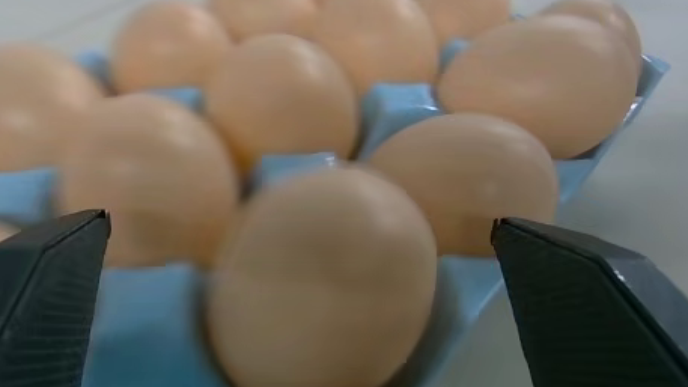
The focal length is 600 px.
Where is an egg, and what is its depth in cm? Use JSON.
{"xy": [319, 295], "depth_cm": 10.1}
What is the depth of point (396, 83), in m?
0.180
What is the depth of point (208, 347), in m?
0.108
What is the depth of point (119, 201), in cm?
12.5
